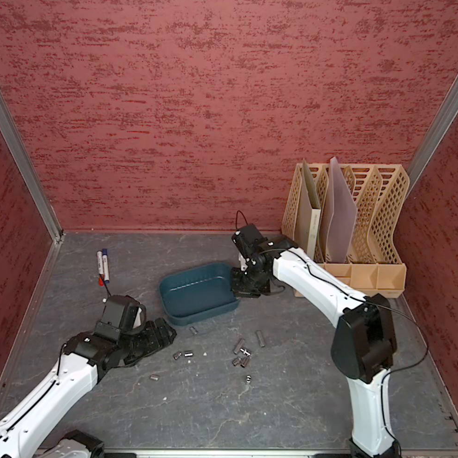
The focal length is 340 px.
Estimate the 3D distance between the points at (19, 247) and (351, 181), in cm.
103.2
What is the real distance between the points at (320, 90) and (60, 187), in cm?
84.0
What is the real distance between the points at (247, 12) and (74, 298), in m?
0.885
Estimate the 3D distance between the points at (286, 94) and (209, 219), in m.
0.487
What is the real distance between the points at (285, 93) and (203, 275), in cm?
56.5
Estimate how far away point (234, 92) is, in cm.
87.4
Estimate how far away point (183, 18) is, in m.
0.750
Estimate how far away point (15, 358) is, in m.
0.972
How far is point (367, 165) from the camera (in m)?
1.046
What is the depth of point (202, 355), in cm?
93.9
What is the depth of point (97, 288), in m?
1.077
